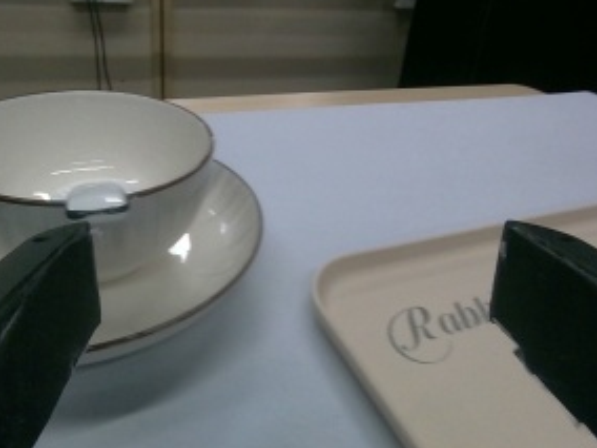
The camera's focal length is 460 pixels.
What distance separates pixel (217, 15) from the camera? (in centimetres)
About 138.2 centimetres.
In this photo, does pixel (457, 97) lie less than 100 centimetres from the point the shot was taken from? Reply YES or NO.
YES
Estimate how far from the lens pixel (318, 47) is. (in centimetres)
Looks like 160.9 centimetres.
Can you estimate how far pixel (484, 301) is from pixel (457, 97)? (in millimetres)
Roughly 449 millimetres.
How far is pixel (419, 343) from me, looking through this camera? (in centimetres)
Approximately 21.8 centimetres.
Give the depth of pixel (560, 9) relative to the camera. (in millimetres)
That's 1277 millimetres.
